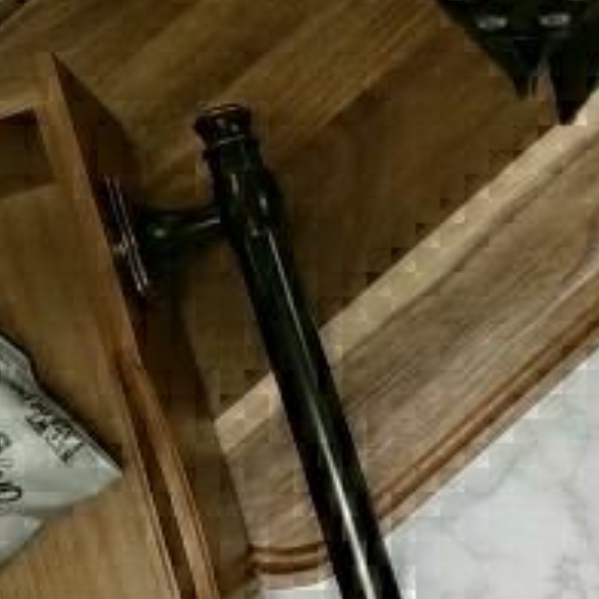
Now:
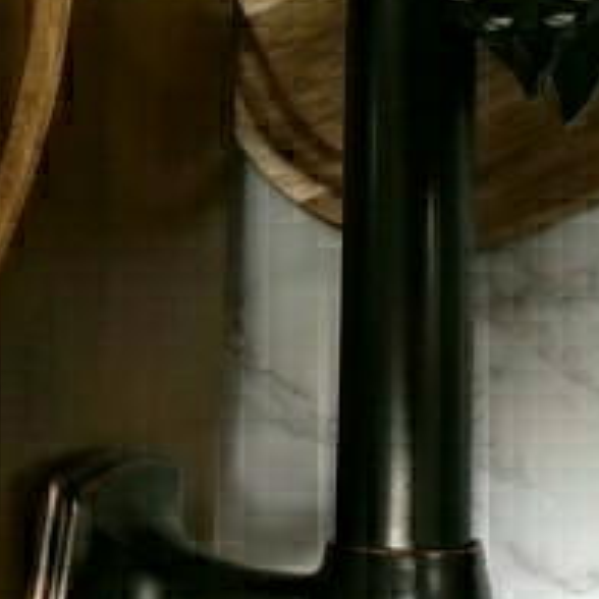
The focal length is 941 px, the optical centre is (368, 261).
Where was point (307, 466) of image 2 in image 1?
out of view
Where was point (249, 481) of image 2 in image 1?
out of view
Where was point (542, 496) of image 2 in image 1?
out of view
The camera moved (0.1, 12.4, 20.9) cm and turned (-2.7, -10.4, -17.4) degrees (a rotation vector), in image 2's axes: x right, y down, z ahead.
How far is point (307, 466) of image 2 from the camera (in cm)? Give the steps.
In image 1: out of view, so can't triangulate
Depth by eye ≈ 23.1 cm
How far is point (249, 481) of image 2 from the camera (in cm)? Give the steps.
In image 1: out of view, so can't triangulate
Depth by eye ≈ 23.4 cm
